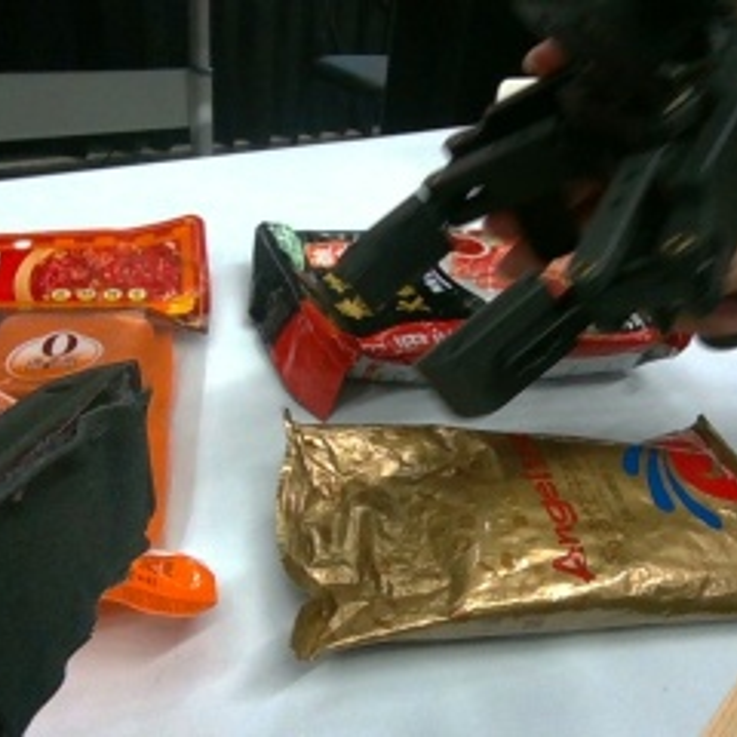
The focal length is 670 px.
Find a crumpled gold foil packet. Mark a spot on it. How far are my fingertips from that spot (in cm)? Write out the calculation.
Where the fingertips would meet: at (466, 407), depth: about 11.2 cm
Crumpled gold foil packet: at (523, 532), depth: about 21.0 cm
Ahead = object depth - fingertip depth = 21.0 - 11.2 = 9.8 cm
Right of the fingertips: about 2.8 cm
Down from the fingertips: about 4.6 cm
Total distance = sqrt(ahead^2 + right^2 + down^2) = sqrt(9.8^2 + 2.8^2 + 4.6^2) = 11.2 cm
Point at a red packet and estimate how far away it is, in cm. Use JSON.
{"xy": [1, 268], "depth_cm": 32.6}
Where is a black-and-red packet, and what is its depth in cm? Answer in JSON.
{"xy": [311, 348], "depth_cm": 29.2}
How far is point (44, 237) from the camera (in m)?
0.349
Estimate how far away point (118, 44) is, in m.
1.865
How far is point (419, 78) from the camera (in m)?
1.436
